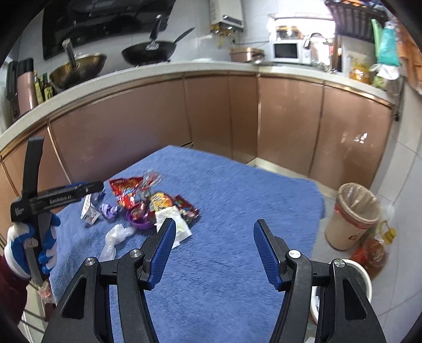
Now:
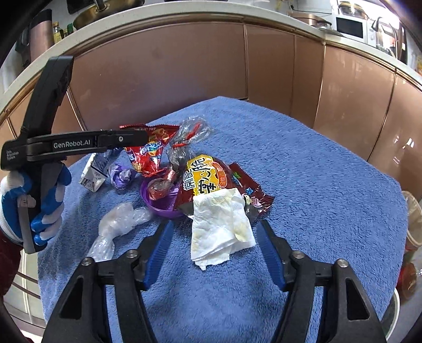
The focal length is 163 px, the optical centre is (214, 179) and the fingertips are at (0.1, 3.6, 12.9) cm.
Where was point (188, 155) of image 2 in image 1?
[150, 194]
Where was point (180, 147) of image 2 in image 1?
[145, 190]
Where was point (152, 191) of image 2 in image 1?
[134, 214]
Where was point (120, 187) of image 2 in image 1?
[111, 218]
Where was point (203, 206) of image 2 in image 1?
[160, 216]
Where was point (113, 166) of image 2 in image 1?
[104, 205]
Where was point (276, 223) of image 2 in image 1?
[203, 223]
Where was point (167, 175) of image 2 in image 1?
[140, 206]
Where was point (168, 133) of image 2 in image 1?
[137, 182]
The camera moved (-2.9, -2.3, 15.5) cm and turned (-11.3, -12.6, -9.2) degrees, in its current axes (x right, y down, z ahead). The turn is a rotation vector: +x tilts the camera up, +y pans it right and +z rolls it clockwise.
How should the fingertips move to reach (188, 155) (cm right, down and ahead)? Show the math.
In image 1: (150, 194)
Lens distortion: small
Without the rotation = (150, 194) rotated by (11.3, 12.6, 9.2) degrees = (189, 155)
Parallax in x = 189 − 188 = 1 px, too small to triangulate
Depth ≈ 21.1 cm
Right of the camera = (x − centre x) × depth ÷ focal length = (188 − 214) × 21.1 ÷ 163 = -3.4 cm
Down from the camera = (y − centre y) × depth ÷ focal length = (155 − 179) × 21.1 ÷ 163 = -3.1 cm
Offset = (right, down, depth) − fingertips = (-3.4, -3.1, 21.1) − (0.1, 3.6, 12.9) = (-3.5, -6.7, 8.2) cm
Would closing now pinch that exact spot? no
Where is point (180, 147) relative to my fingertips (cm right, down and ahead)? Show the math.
In image 1: (145, 190)
Lens distortion: small
Without the rotation = (145, 190) rotated by (11.3, 12.6, 9.2) degrees = (185, 150)
Parallax in x = 185 − 180 = 5 px, too small to triangulate
Depth ≈ 21.7 cm
Right of the camera ≈ -4.8 cm
Down from the camera ≈ -4.4 cm
Offset = (right, down, depth) − fingertips = (-4.8, -4.4, 21.7) − (0.1, 3.6, 12.9) = (-4.9, -8.0, 8.8) cm
Would closing now pinch that exact spot? no
